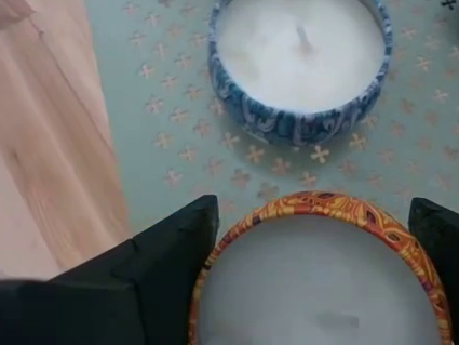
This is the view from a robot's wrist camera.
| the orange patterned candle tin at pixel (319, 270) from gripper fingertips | 34 mm. |
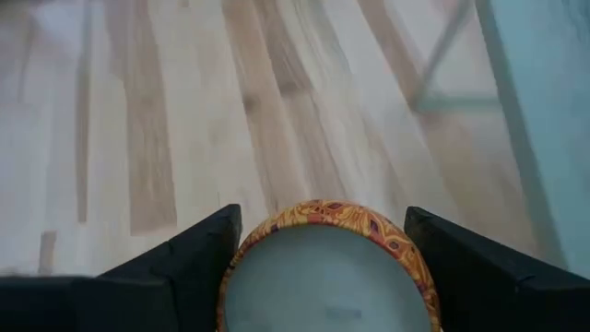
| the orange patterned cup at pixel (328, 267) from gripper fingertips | 32 mm. |
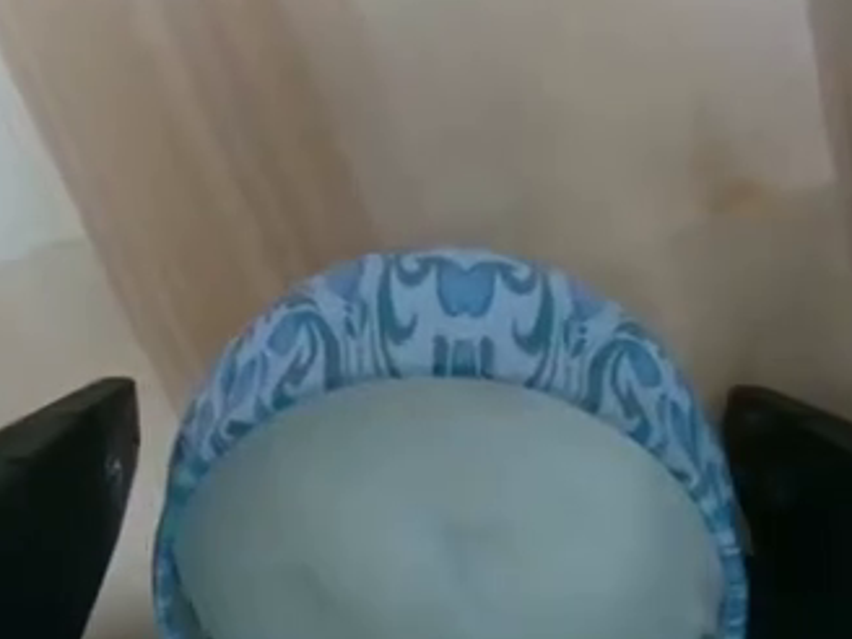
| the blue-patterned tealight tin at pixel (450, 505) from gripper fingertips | 16 mm. |
